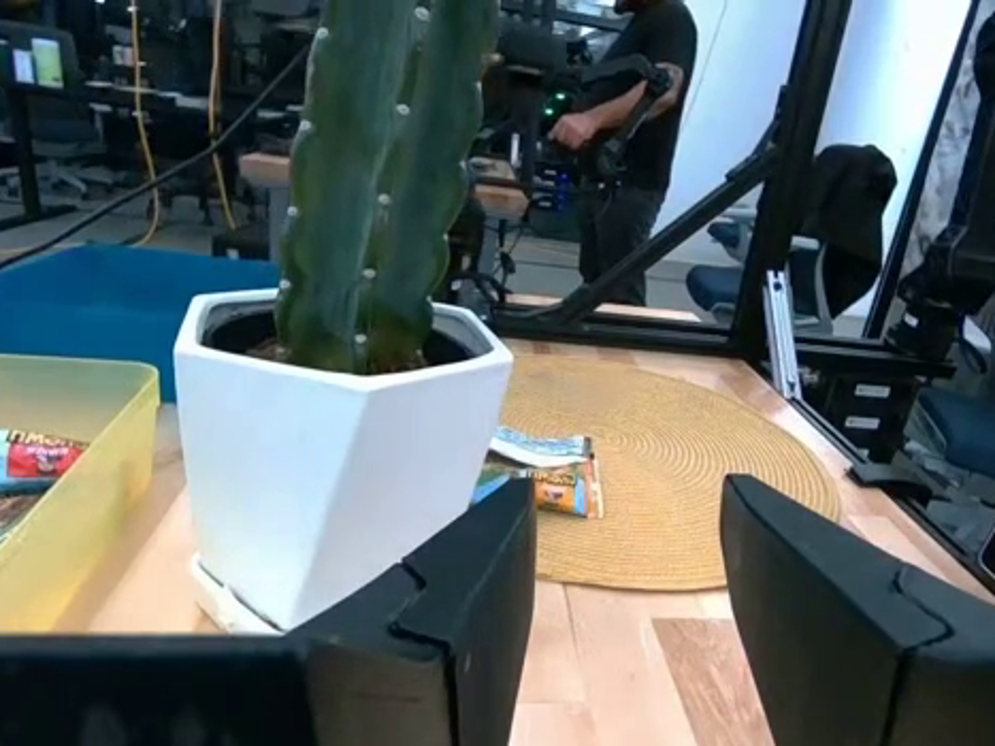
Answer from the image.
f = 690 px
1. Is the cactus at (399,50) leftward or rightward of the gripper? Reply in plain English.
The answer is left.
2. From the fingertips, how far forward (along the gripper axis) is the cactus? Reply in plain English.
Still 7 inches.
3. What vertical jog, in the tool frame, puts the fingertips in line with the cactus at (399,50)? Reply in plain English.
Shift 3 inches up.
